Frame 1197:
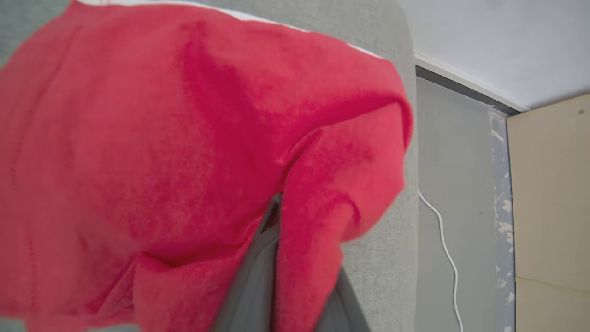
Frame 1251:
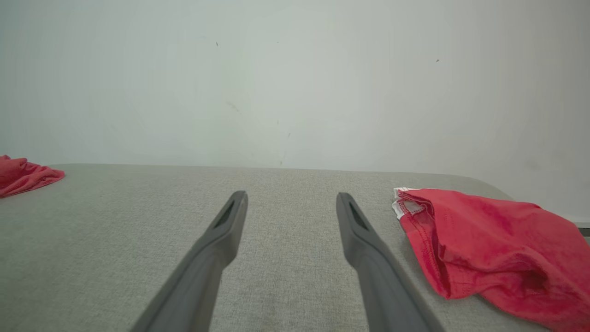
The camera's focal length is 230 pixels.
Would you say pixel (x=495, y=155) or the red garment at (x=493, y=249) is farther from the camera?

pixel (x=495, y=155)

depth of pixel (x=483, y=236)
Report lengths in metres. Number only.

0.20

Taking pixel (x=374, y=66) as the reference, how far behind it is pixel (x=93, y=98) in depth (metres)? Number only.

0.12

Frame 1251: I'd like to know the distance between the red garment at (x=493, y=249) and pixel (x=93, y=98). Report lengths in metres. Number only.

0.99

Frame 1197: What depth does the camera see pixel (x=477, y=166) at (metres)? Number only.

0.71

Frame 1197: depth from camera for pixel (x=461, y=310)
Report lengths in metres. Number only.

0.63

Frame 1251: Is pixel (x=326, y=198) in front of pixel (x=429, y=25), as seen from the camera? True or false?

true

